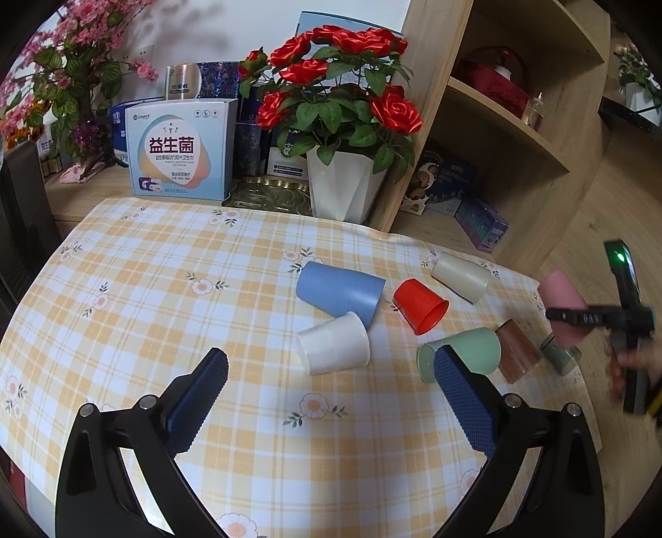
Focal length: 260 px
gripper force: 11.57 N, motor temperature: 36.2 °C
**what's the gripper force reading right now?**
the gripper force is 11.57 N.

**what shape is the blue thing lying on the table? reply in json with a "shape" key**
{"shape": "tapered cylinder"}

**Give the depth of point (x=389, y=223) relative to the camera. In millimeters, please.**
around 486 millimeters

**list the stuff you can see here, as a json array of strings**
["cups", "checked tablecloth", "red flowers in a white pot", "pink flowers", "printed boxes", "wooden shelves", "black gripper tool", "hand", "gripper jaws"]

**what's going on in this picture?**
several colourful cups lie on their sides on a checked tablecloth, with flowers and boxes behind them and a hand holding a black gripper tool on the right.

